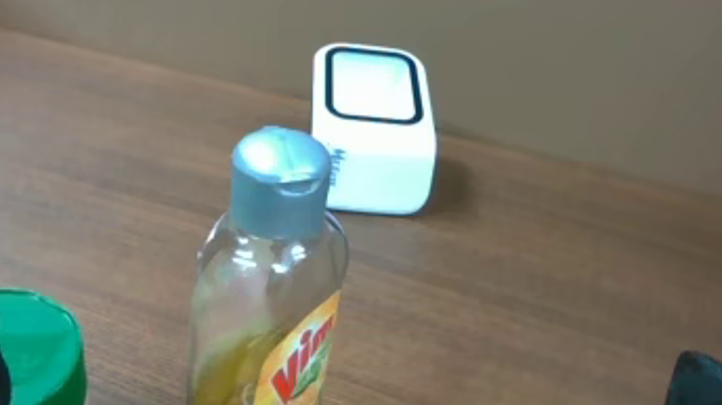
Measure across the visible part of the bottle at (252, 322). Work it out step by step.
True size ≈ 4.7 cm
Edge pixels: (191, 315), (333, 332)
Size in pixels = sqrt((333 - 191)^2 + (332 - 315)^2) = 143 px
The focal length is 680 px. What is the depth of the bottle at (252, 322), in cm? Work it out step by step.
Depth = focal length * true size / size in pixels = 680 * 4.7 / 143 = 22.3 cm
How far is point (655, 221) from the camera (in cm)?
53.7
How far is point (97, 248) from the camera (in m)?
0.42
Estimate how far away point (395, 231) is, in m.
0.48
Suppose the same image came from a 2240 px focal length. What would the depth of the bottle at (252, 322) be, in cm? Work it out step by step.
Depth = focal length * true size / size in pixels = 2240 * 4.7 / 143 = 73.6 cm
